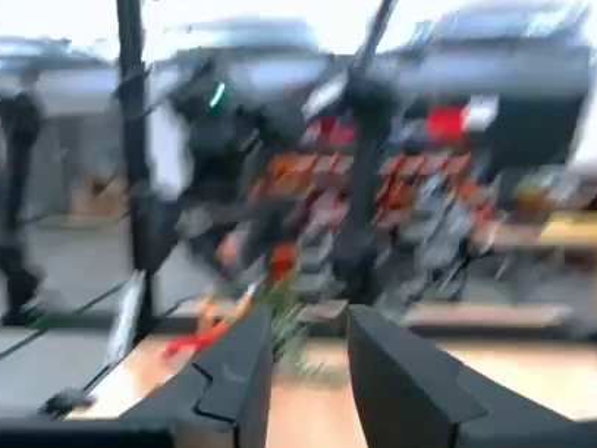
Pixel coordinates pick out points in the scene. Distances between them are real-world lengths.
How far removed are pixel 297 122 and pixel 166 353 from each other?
0.38 meters

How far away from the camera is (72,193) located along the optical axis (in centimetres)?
501.4

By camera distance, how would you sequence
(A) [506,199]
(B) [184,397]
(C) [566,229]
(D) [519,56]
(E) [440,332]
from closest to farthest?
(B) [184,397]
(E) [440,332]
(C) [566,229]
(A) [506,199]
(D) [519,56]

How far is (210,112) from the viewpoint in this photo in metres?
0.49

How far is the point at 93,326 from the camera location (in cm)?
78.9

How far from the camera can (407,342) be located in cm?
8.2

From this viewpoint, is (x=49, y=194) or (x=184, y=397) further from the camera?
(x=49, y=194)

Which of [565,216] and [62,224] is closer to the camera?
[565,216]

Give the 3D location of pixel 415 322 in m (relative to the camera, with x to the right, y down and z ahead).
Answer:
(0.186, 0.158, 0.770)

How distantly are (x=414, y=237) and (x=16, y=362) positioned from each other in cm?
223.7

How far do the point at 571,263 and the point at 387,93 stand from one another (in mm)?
4355

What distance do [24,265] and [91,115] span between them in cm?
453.2

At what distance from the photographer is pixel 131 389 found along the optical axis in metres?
0.58

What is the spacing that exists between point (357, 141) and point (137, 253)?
395 millimetres

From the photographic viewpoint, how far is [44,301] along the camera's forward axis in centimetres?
81.8

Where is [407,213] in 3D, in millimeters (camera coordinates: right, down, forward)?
(503, -46, 2269)

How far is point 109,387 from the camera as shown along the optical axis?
581 mm

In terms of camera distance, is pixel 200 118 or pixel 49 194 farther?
pixel 49 194

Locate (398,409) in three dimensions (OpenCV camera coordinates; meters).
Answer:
(0.015, 0.029, 0.074)

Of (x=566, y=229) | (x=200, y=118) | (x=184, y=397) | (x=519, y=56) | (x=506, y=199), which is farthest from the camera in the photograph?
(x=519, y=56)

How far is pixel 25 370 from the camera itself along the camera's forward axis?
2.39 meters

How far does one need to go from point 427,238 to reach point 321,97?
1.70 m

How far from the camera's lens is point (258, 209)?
1.557 ft
